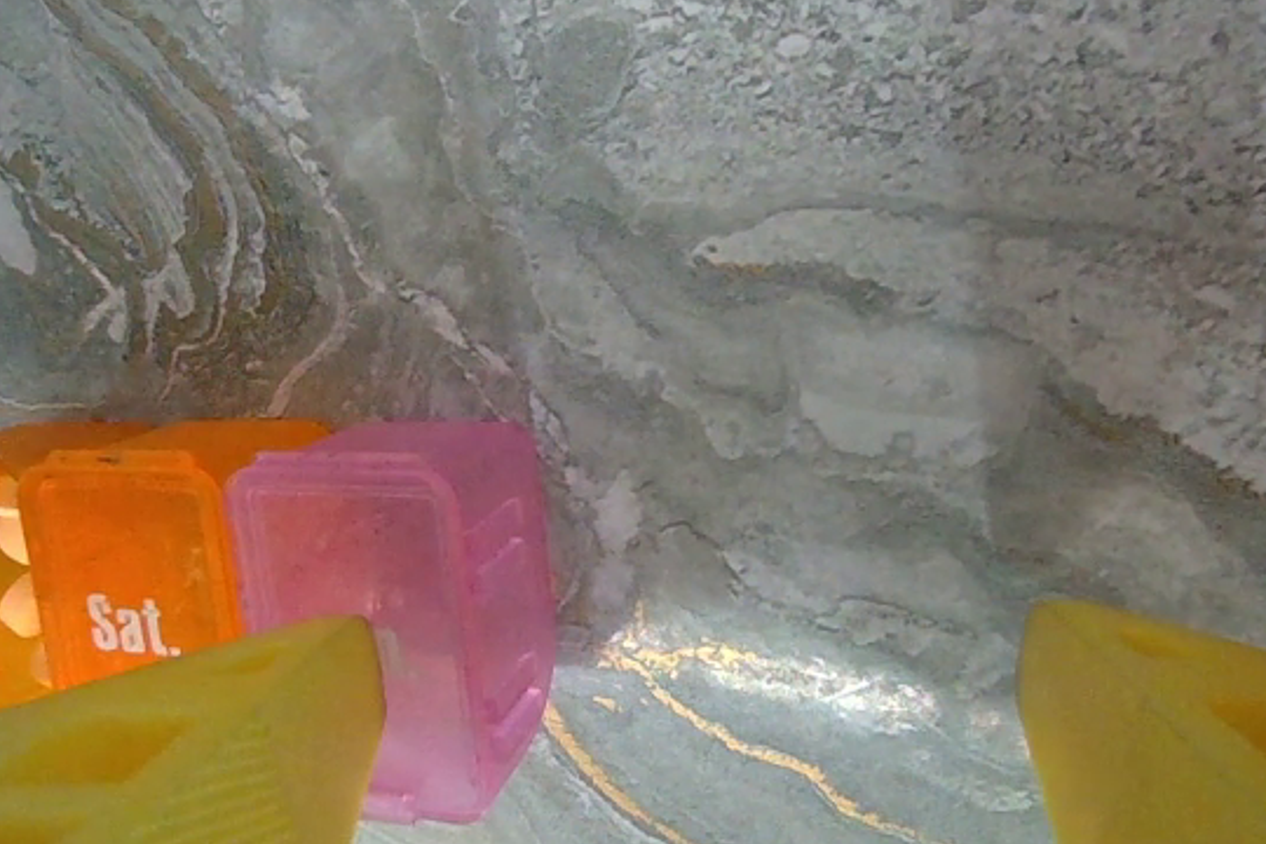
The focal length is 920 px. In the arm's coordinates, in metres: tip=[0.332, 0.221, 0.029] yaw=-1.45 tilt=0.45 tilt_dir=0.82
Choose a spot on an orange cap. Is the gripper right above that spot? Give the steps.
Orange cap: at (127, 538)
Spot straight below the gripper: (735, 596)
Offset right in the picture ≈ -0.062 m
Offset up in the picture ≈ 0.011 m
Picture right, in the arm's axes = (cos(yaw), sin(yaw)) = (cos(-1.45), sin(-1.45)) = (0.121, -0.993)
Picture up, in the arm's axes = (-sin(yaw), cos(yaw)) = (0.993, 0.121)
Move = offset right · picture right + offset up · picture up = -0.062 · (0.121, -0.993) + 0.011 · (0.993, 0.121) = (0.003, 0.063) m
Target = tip + move = (0.332, 0.221) + (0.003, 0.063) = (0.335, 0.284) m
Length of the move = √(0.003² + 0.063²) = 0.063 m
Lined up (within 0.02 m)? 0.063 ≥ 0.02, so no
